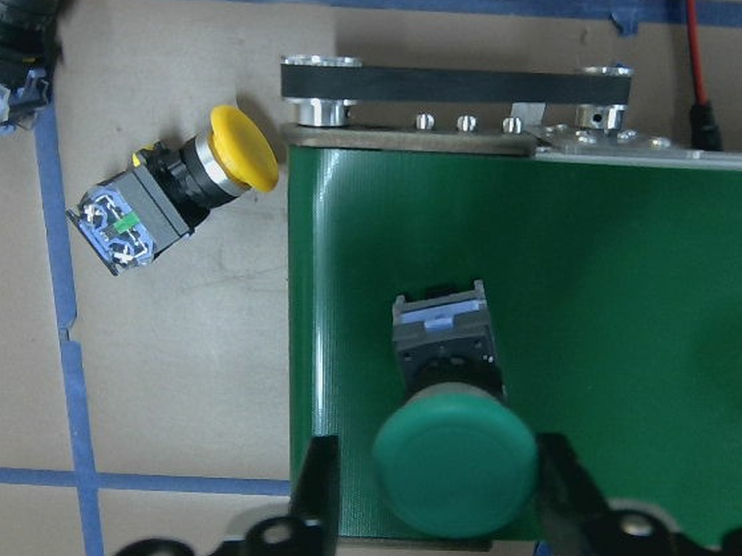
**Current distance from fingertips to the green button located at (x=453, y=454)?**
Estimated at 2.3 cm.

